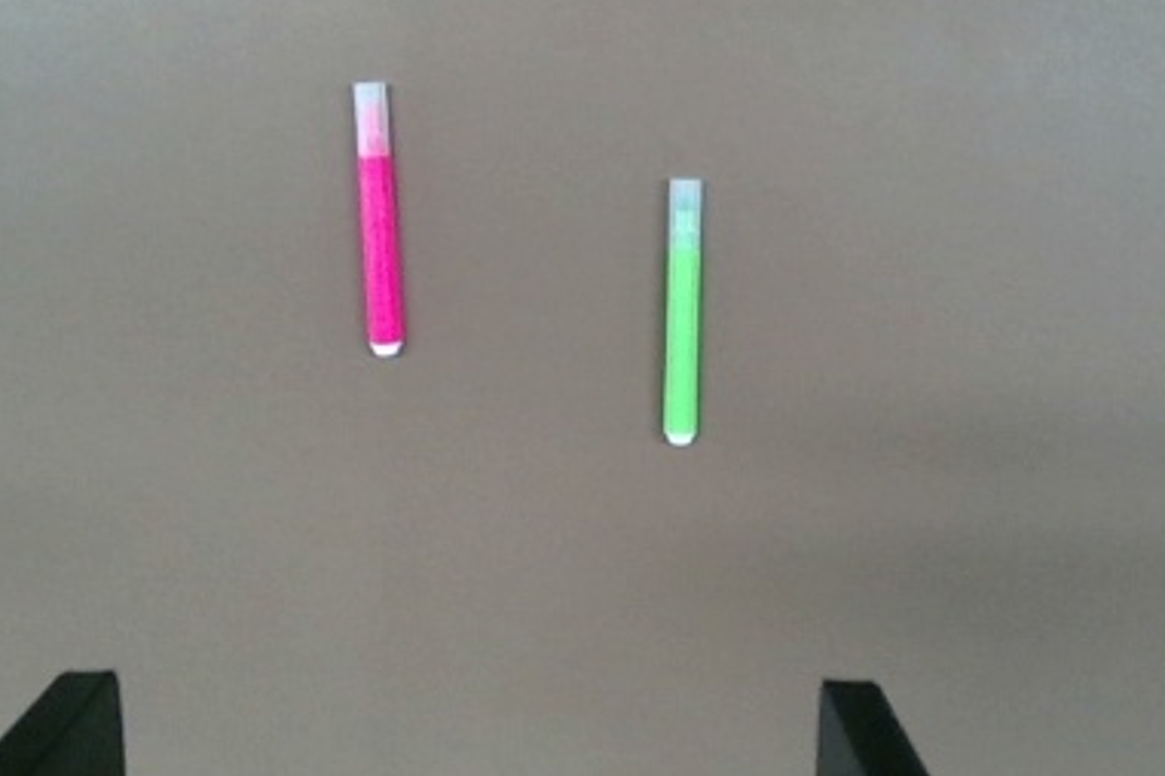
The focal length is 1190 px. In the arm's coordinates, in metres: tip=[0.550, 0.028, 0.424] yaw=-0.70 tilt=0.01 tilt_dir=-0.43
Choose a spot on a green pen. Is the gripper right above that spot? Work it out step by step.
Green pen: pixel (686, 190)
Spot straight below the gripper: (521, 303)
Offset right in the image ~ 0.082 m
Offset up in the image ~ 0.055 m
Image right, in the arm's axes = (cos(yaw), sin(yaw)) = (cos(-0.70), sin(-0.70)) = (0.765, -0.644)
Image up, in the arm's axes = (-sin(yaw), cos(yaw)) = (0.644, 0.765)
Move = offset right * image right + offset up * image up = 0.082 * (0.765, -0.644) + 0.055 * (0.644, 0.765) = (0.098, -0.011) m
Target = tip + move = (0.550, 0.028) + (0.098, -0.011) = (0.648, 0.017) m
Distance to move = sqrt(0.098**2 + (-0.011)**2) = 0.099 m
Lined up (within 0.02 m)? 0.099 >= 0.02, so no
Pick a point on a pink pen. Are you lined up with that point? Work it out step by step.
Pink pen: pixel (374, 99)
Spot straight below the gripper: (521, 303)
Offset right in the image ~ -0.069 m
Offset up in the image ~ 0.100 m
Image right, in the arm's axes = (cos(yaw), sin(yaw)) = (cos(-0.70), sin(-0.70)) = (0.765, -0.644)
Image up, in the arm's axes = (-sin(yaw), cos(yaw)) = (0.644, 0.765)
Move = offset right * image right + offset up * image up = -0.069 * (0.765, -0.644) + 0.100 * (0.644, 0.765) = (0.012, 0.121) m
Target = tip + move = (0.550, 0.028) + (0.012, 0.121) = (0.562, 0.149) m
Distance to move = sqrt(0.012**2 + 0.121**2) = 0.122 m
Lined up (within 0.02 m)? 0.122 >= 0.02, so no
